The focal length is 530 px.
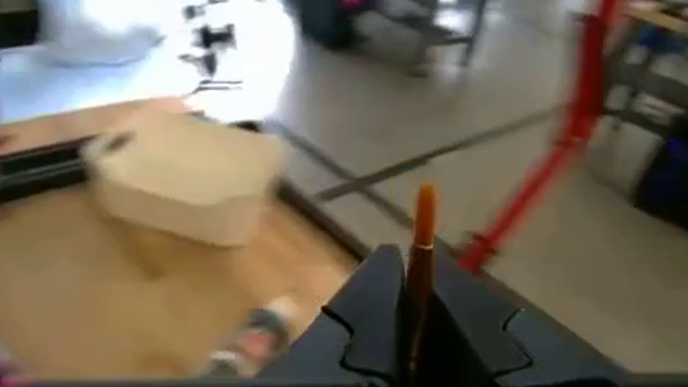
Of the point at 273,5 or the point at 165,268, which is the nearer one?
the point at 165,268

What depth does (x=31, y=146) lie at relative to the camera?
0.711 metres

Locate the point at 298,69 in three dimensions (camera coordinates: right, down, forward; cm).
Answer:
(-27.9, -76.9, 328.2)

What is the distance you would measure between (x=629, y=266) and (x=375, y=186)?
1102mm

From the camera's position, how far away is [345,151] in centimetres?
254.8

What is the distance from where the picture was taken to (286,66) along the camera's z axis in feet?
10.756

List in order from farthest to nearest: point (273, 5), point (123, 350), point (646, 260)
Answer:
point (273, 5) → point (646, 260) → point (123, 350)

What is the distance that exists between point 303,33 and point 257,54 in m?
0.539

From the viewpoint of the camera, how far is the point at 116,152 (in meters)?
0.654

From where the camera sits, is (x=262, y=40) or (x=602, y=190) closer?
(x=602, y=190)

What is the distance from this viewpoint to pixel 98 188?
60.6cm

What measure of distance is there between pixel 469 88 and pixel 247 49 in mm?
1458

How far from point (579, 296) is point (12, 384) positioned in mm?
1899

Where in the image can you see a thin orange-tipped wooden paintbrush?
(420, 244)

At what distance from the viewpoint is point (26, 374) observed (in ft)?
1.477

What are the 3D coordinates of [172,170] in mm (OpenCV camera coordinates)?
(-224, -30, 705)

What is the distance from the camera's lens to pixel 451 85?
3432mm

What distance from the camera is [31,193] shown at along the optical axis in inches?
25.20
